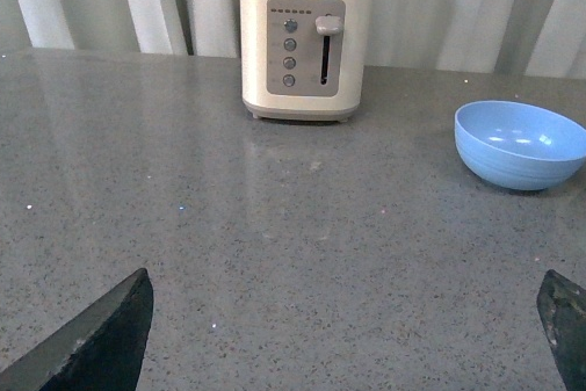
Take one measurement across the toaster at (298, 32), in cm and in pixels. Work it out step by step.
Actual size ≈ 14.3 cm
Opposite edges: (240, 30), (367, 35)
Size in pixels = √((367 - 240)² + (35 - 30)²) = 127 px
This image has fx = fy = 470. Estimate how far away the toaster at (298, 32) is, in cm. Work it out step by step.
Distance from the camera = focal length · actual size / size in pixels = 470 · 14.3 / 127 = 52.9 cm
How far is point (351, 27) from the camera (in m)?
0.509
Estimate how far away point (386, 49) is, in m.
0.776
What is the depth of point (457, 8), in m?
0.723
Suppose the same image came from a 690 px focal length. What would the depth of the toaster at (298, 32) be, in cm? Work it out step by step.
Distance from the camera = focal length · actual size / size in pixels = 690 · 14.3 / 127 = 77.7 cm
